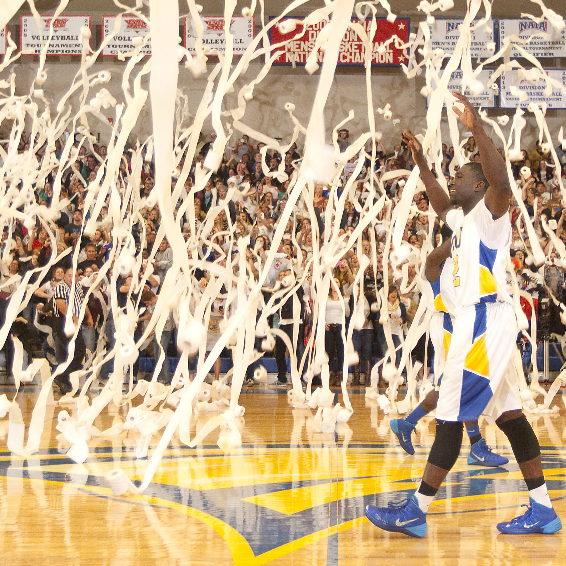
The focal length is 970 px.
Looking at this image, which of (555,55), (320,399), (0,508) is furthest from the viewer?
(555,55)

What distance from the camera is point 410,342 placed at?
6.06 metres

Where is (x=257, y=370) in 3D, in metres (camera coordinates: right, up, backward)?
(-0.20, -0.72, -8.12)

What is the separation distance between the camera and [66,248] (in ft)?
29.9

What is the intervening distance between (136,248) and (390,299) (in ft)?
7.98

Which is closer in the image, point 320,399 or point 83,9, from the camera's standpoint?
point 320,399

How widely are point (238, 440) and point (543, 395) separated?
4.55 metres

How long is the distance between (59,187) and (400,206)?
2.42 m

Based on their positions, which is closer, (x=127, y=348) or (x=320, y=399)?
(x=127, y=348)

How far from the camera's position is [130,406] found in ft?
22.3

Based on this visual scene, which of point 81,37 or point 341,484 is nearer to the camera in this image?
point 341,484

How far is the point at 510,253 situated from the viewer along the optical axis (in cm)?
937

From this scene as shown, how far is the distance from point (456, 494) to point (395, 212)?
7.26 feet

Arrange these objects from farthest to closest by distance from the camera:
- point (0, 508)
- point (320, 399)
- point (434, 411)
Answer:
point (320, 399) → point (434, 411) → point (0, 508)

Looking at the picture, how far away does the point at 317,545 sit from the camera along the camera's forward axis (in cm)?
369

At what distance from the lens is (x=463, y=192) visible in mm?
3749

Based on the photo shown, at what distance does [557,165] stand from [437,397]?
282 centimetres

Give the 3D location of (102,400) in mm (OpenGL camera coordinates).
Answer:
(-999, -654, -5570)

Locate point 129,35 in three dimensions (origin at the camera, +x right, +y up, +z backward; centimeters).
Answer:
(-243, 396, -1573)

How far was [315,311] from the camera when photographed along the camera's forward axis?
726cm

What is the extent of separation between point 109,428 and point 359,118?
36.5ft

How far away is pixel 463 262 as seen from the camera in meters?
3.75

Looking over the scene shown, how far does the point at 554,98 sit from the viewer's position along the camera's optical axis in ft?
51.6
